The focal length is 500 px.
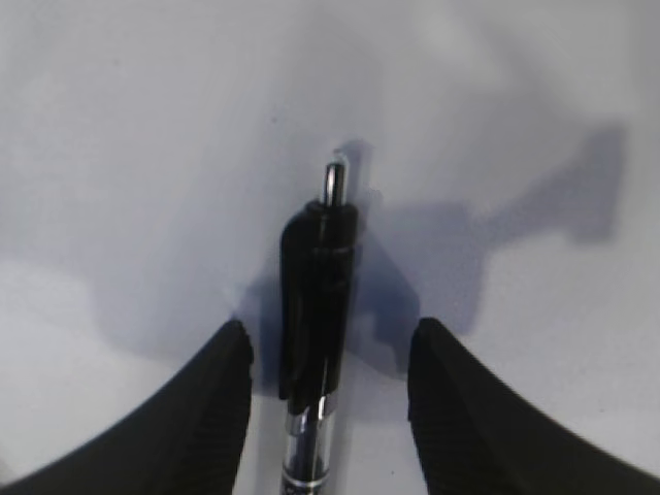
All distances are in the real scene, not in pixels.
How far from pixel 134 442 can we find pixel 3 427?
7.7cm

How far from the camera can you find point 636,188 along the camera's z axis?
0.112m

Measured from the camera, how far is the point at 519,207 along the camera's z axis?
0.366 feet

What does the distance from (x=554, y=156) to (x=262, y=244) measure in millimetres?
66

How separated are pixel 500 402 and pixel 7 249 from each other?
10.4 cm

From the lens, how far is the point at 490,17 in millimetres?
100

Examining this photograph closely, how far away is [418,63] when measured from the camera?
0.102 meters

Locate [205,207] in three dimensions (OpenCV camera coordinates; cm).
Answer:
(-2.7, -0.4, 10.9)

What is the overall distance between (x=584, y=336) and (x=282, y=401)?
0.074 meters

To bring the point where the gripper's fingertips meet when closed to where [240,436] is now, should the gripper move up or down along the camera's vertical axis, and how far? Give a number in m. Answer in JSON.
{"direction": "down", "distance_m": 0.018}

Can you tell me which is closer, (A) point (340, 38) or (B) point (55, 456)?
(A) point (340, 38)

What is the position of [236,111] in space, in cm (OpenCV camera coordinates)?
(-1.9, -2.4, 10.3)

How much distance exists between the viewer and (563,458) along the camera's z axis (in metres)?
0.066

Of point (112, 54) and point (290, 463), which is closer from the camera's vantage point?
point (112, 54)

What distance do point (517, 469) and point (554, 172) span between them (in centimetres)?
6.7

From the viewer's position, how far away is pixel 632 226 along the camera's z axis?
0.114m

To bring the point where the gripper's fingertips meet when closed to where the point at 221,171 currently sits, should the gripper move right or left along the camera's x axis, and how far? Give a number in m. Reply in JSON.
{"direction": "left", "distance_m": 0.022}

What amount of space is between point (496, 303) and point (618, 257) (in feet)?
0.095

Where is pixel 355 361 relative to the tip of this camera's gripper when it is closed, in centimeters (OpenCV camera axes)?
(0.7, 0.7, 0.1)

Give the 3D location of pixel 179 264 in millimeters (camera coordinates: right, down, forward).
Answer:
(-34, 8, 113)

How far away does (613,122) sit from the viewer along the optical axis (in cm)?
10.7

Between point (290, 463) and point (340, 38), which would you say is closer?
point (340, 38)

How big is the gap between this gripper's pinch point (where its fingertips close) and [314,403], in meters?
0.016

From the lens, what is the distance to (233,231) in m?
0.111

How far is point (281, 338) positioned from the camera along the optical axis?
0.114 m
